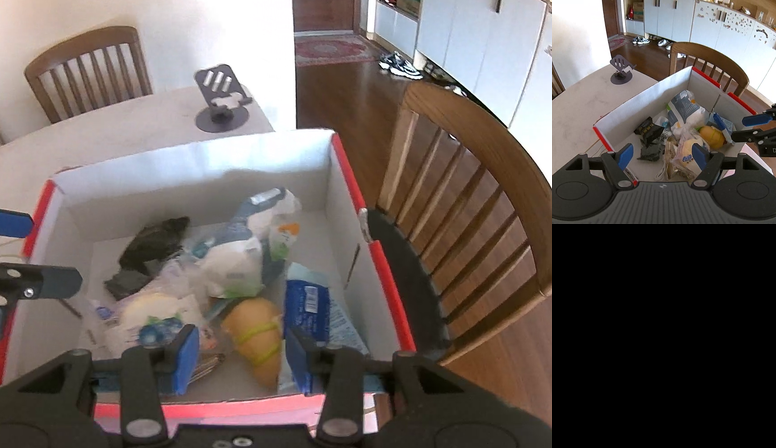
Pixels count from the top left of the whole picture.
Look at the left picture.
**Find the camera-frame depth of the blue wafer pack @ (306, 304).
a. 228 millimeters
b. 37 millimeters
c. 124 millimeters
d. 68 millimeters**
a

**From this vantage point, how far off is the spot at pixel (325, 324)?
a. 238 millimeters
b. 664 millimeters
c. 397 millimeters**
a

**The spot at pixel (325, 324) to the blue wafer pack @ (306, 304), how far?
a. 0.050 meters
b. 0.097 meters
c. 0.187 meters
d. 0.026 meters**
d

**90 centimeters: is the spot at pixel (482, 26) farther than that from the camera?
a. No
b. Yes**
b

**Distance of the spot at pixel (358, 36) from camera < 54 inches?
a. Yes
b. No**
b

